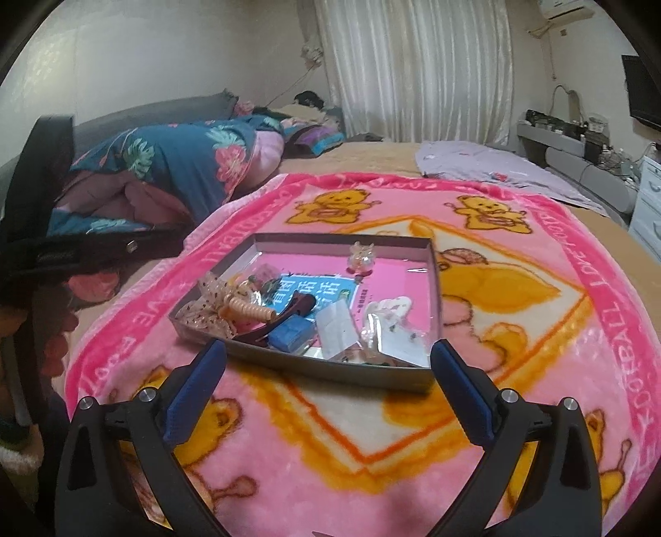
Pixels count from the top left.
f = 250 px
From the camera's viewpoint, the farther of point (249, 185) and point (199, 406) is point (249, 185).
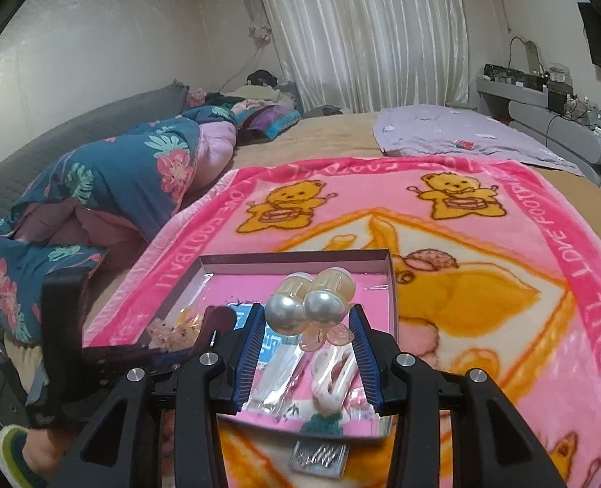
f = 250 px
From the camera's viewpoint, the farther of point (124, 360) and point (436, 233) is point (436, 233).
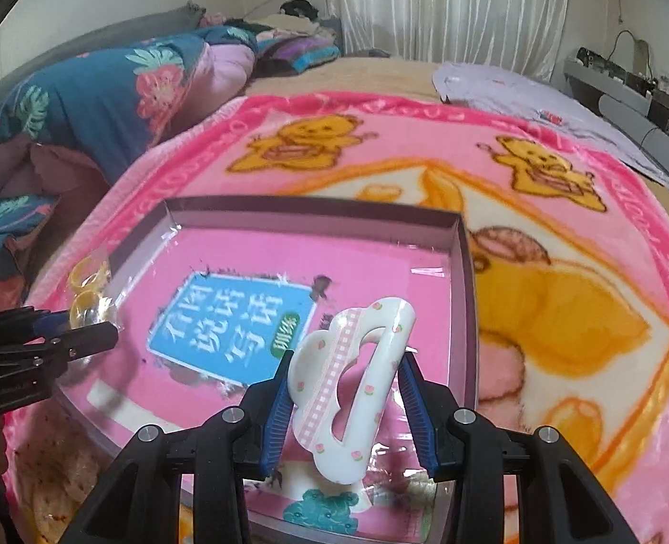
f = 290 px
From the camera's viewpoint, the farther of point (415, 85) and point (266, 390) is point (415, 85).
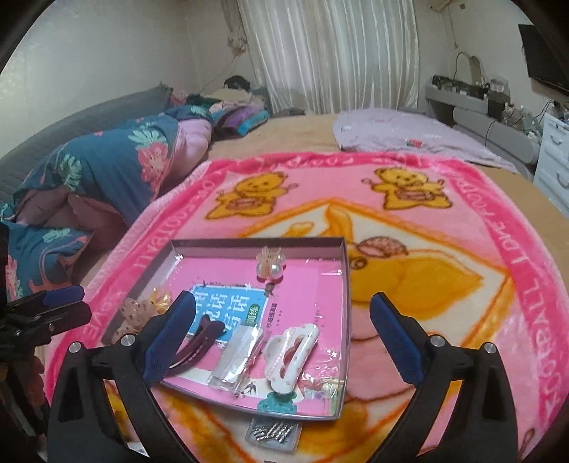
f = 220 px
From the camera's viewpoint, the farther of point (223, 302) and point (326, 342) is point (223, 302).
